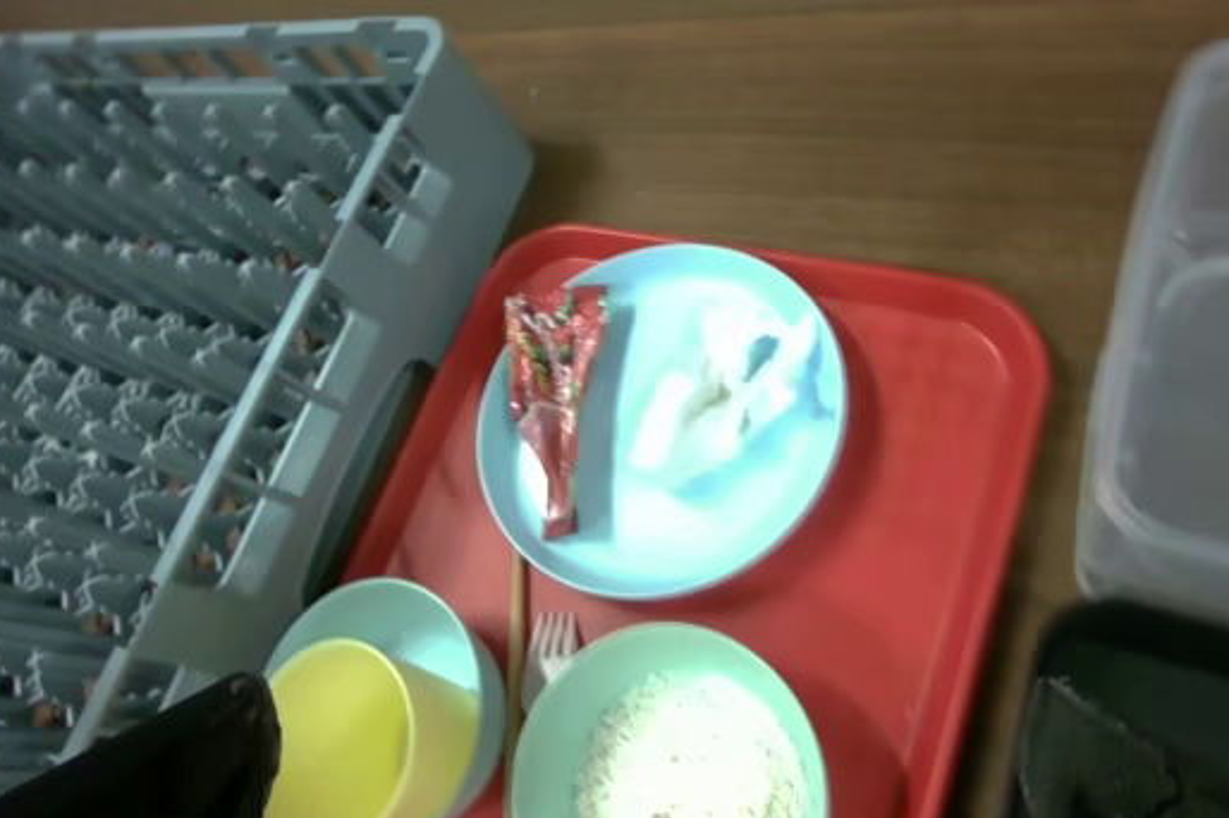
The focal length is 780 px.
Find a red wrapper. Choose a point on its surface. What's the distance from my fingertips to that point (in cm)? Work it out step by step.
Where the fingertips would meet: pixel (646, 713), depth ≈ 9.5 cm
Red wrapper: pixel (555, 321), depth ≈ 41.0 cm
Forward = object depth - fingertip depth = 41.0 - 9.5 = 31.5 cm
Right of the fingertips ≈ -4.8 cm
Down from the fingertips ≈ -9.1 cm
Straight-line distance = sqrt(forward^2 + right^2 + down^2) = sqrt(31.5^2 + (-4.8)^2 + (-9.1)^2) = 33.1 cm
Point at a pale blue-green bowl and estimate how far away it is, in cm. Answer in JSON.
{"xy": [663, 646], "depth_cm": 31.2}
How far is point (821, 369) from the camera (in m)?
0.36
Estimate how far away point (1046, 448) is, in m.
0.33
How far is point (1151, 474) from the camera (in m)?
0.31
